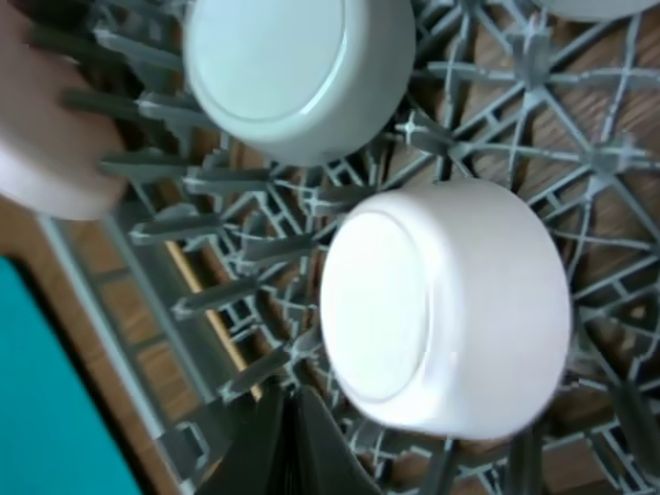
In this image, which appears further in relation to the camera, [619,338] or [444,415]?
[619,338]

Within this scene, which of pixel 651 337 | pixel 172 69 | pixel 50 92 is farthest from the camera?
pixel 172 69

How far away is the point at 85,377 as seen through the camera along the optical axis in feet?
1.409

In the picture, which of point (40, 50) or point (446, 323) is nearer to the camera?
point (446, 323)

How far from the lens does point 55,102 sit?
260 mm

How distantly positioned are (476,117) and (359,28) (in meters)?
0.094

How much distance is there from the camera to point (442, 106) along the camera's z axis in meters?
0.263

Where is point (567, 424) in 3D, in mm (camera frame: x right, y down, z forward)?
(129, 97, 256)

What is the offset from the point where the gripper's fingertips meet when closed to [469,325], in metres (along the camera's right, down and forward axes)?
(0.057, -0.007, 0.066)

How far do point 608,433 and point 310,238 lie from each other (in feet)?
0.637

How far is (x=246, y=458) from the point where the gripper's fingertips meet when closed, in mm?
33

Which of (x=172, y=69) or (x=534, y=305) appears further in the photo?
(x=172, y=69)

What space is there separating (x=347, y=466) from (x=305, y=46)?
184 millimetres

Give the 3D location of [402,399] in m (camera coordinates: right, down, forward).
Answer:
(0.027, 0.057, 0.171)

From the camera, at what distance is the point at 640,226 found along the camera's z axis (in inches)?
9.15

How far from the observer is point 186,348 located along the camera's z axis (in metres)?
0.296

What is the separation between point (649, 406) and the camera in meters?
0.236

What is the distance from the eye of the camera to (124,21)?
1.119ft

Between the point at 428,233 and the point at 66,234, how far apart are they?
23.4cm

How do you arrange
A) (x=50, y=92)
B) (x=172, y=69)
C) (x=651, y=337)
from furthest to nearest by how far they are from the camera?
1. (x=172, y=69)
2. (x=50, y=92)
3. (x=651, y=337)

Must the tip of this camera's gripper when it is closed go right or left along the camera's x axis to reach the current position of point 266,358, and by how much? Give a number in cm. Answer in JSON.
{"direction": "left", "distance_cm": 3.2}

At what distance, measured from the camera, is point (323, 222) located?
0.298 meters

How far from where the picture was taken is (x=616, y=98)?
0.227m

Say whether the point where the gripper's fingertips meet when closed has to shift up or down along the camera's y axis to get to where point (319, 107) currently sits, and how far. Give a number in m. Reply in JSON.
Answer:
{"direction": "up", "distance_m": 0.098}

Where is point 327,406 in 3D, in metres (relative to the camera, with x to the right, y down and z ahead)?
(-0.002, 0.110, 0.310)

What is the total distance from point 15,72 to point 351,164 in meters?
0.205

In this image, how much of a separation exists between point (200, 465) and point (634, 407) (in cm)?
23.2
